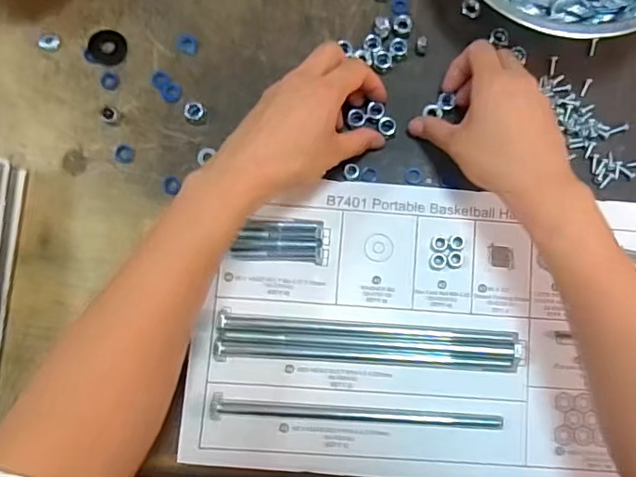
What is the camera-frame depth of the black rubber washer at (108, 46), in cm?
43.7
